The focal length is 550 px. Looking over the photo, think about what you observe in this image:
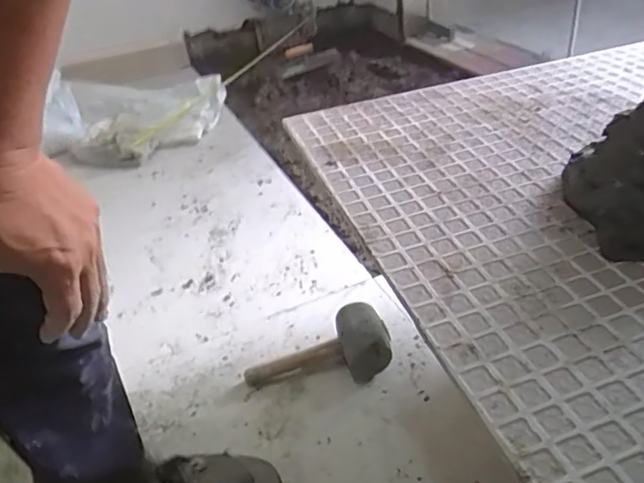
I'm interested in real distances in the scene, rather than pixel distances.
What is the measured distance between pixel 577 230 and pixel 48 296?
18.65 inches

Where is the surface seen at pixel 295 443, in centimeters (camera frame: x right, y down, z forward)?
(-3.7, 28.9, 77.2)

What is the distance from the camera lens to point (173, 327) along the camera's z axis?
1027 millimetres

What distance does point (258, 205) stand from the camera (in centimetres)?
134.1

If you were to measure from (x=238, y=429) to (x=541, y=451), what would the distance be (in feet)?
1.841

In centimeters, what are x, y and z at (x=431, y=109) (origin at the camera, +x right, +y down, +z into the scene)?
(16.9, -19.9, 84.5)

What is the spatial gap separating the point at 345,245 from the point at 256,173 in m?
0.440

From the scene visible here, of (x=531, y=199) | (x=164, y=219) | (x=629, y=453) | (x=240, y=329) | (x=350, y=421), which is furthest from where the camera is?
(x=164, y=219)

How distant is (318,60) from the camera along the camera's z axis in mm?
1984

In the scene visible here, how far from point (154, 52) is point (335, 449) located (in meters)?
1.873

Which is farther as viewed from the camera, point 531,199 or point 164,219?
point 164,219

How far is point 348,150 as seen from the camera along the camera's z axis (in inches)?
29.65

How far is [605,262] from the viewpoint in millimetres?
497

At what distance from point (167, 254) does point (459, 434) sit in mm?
753

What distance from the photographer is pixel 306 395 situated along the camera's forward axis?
83.9cm

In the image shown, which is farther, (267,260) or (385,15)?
(385,15)

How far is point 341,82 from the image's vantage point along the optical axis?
191.4 cm

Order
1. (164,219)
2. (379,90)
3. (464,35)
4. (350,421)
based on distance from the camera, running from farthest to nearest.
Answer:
(464,35), (379,90), (164,219), (350,421)

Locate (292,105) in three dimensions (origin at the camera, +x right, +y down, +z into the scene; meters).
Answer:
(-0.091, -0.439, 1.859)

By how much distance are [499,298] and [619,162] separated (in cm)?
21.4

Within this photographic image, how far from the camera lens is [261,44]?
7.332 feet

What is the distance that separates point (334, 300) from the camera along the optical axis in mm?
1012

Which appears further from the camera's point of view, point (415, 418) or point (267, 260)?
point (267, 260)
